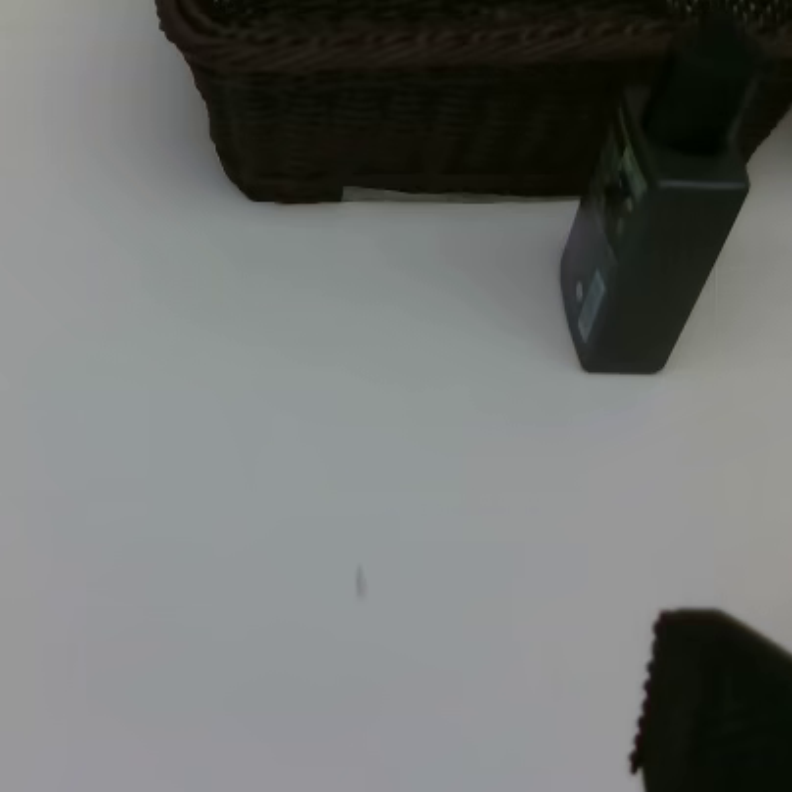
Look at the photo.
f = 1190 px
**Question:** Compared with the jaws, is the brown basket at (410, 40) on the left or the right?
**Answer:** Right

**Question:** in gripper-cam coordinates, is the brown basket an up move or a down move?
**Answer:** Up

**Question:** What's the approach-axis offset to the brown basket from the fingertips, in inches?
**Answer:** Around 14.4 inches

